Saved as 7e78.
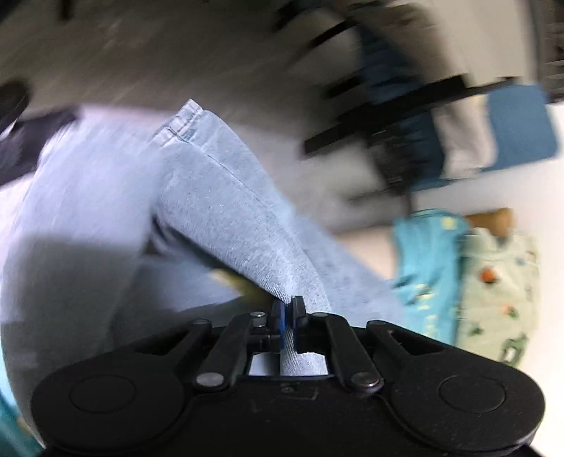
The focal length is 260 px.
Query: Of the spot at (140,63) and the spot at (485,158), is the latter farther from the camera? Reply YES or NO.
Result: YES
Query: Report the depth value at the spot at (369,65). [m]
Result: Roughly 0.727 m
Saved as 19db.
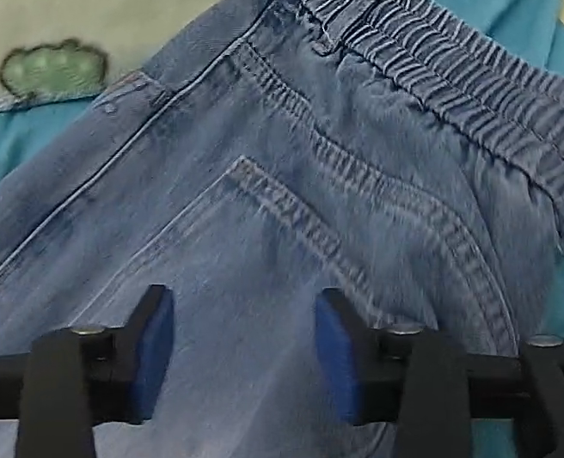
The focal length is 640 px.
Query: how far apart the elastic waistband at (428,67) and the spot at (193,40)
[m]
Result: Roughly 0.113 m
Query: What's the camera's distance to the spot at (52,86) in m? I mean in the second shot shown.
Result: Roughly 0.363 m
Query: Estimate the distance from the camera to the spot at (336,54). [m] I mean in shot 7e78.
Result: Roughly 1.017 m
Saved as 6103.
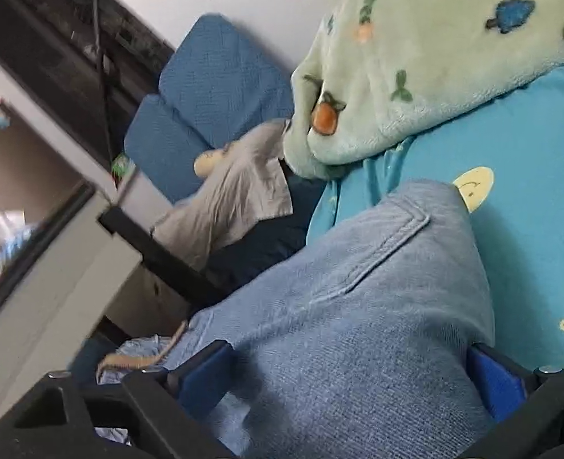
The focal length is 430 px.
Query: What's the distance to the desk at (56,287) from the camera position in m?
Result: Roughly 0.643 m
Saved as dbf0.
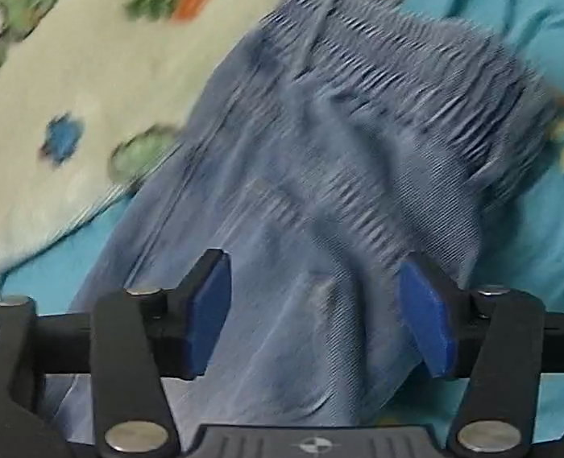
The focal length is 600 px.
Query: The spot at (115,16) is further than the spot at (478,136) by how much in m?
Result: Roughly 0.265 m
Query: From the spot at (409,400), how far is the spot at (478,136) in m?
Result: Roughly 0.115 m
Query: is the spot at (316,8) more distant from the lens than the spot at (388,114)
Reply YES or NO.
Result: YES
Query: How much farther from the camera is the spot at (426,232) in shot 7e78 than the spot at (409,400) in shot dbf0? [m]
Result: 0.233 m
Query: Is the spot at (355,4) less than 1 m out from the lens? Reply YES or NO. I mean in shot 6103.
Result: YES
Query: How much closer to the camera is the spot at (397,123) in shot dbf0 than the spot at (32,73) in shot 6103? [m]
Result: 1.452 m
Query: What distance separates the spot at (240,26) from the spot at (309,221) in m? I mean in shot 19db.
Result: Roughly 0.107 m
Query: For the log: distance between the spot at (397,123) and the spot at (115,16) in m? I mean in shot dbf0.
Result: Roughly 0.342 m
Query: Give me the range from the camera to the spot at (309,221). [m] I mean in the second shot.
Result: Roughly 0.257 m
